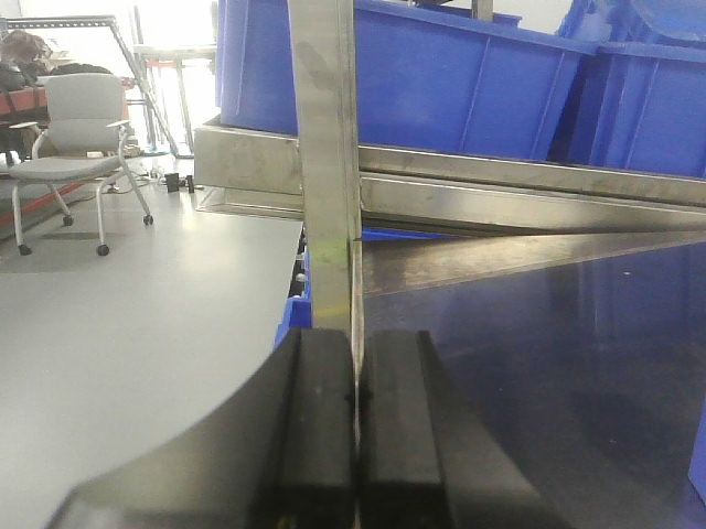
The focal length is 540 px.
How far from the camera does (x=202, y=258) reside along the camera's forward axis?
2.385 metres

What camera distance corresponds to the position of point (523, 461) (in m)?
0.298

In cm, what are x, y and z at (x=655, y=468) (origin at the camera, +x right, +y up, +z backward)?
(15.7, -11.3, -27.6)

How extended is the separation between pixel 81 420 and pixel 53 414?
86 mm

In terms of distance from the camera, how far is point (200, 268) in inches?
90.21

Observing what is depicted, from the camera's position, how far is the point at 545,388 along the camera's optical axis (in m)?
0.346

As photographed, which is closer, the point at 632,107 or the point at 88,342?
the point at 632,107

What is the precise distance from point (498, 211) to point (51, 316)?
5.907ft

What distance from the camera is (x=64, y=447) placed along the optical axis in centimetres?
130.8

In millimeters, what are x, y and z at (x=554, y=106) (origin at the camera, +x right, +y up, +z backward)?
(272, 174, -704)

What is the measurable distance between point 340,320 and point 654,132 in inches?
17.27

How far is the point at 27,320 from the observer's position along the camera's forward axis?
193.0 centimetres

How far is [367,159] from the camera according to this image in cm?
63.2

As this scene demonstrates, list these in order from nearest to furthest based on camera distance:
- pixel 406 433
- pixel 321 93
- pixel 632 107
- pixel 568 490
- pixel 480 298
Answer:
pixel 406 433 → pixel 568 490 → pixel 480 298 → pixel 321 93 → pixel 632 107

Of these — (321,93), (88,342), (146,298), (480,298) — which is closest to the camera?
(480,298)

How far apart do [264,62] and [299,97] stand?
0.108 m

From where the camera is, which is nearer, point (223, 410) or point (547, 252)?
point (223, 410)

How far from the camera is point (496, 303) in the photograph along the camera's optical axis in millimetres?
460

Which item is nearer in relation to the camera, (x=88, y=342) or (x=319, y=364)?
(x=319, y=364)

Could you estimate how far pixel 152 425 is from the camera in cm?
137.3

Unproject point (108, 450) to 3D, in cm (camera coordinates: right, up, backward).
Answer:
(-54.3, -48.6, -129.8)

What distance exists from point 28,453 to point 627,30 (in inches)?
57.14

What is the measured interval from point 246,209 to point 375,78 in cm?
22.6
